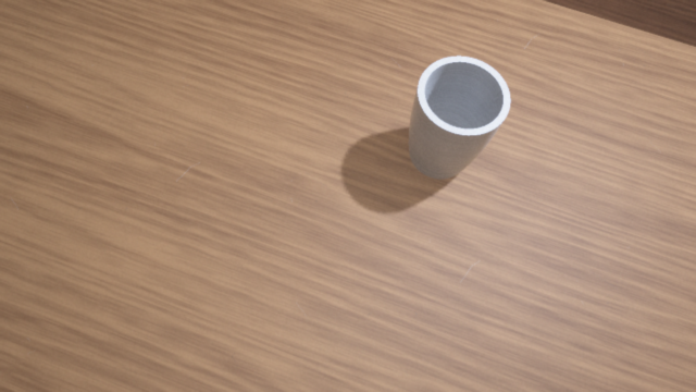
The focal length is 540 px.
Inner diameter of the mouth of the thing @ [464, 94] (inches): 2.1
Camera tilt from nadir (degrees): 24
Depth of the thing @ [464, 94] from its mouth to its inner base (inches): 3.1
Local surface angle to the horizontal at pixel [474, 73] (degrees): 90
